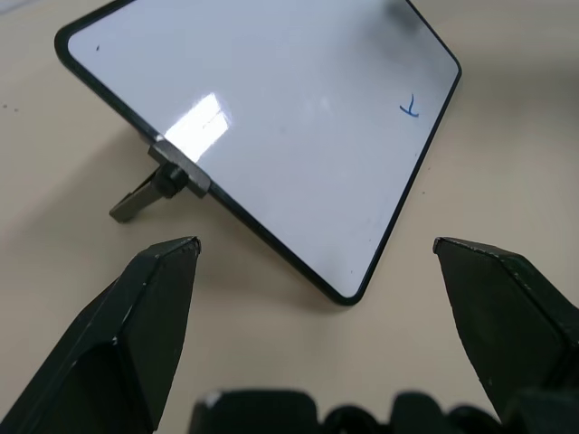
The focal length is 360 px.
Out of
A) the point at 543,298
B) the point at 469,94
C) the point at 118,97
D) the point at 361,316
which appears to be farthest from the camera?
the point at 469,94

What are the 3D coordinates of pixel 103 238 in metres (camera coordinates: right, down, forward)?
(-0.102, 0.010, 0.195)

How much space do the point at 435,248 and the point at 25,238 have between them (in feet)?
0.682

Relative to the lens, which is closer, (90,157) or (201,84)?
(201,84)

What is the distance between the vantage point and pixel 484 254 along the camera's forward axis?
0.079 metres

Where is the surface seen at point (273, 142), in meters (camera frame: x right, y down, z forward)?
(-0.007, -0.036, 0.165)

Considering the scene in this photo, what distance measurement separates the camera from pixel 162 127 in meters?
0.139

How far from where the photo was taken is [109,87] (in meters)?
0.133

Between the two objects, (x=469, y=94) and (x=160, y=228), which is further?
(x=469, y=94)

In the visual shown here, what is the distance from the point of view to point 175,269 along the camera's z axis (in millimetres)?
81

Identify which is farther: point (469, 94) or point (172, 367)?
point (469, 94)

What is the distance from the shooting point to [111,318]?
2.38 inches

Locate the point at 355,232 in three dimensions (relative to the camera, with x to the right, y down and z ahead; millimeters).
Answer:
(33, 6, 174)

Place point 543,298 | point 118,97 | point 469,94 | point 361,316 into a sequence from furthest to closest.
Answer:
point 469,94 > point 361,316 > point 118,97 > point 543,298

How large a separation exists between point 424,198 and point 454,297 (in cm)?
14.0

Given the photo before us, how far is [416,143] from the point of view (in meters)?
0.218

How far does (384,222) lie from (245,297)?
79mm

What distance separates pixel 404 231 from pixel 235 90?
0.122m

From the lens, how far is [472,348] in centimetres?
8.2

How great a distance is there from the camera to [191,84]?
0.494 feet

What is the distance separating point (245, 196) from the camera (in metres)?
0.150

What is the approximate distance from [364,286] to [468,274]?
8.0cm
